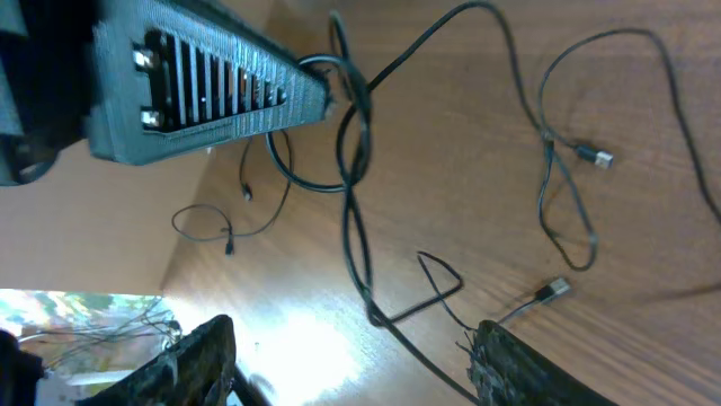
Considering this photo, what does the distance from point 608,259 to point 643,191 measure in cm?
6.6

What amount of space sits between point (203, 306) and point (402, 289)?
0.500 m

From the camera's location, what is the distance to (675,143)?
0.306m

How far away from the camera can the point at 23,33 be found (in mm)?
95

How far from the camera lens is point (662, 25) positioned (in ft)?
1.098

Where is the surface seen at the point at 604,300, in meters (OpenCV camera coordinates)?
(0.212, 0.085, 0.312)

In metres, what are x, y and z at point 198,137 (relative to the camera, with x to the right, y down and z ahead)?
(-0.059, -0.024, 0.136)

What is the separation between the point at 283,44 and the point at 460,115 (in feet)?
1.702

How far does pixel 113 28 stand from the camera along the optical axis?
0.112 m

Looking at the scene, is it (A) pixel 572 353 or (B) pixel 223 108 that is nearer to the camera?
(B) pixel 223 108

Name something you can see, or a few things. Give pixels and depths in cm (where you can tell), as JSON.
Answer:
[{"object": "silver plug", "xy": [554, 290], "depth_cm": 33.7}, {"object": "strands", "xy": [355, 226]}]

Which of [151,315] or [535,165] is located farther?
[151,315]

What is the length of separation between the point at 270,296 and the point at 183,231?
16.64 inches

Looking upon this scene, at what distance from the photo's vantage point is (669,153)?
0.307 m

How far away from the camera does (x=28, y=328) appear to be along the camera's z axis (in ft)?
6.597

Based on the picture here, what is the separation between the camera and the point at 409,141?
501mm

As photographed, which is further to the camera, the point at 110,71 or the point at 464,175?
the point at 464,175

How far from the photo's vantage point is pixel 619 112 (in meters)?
0.340
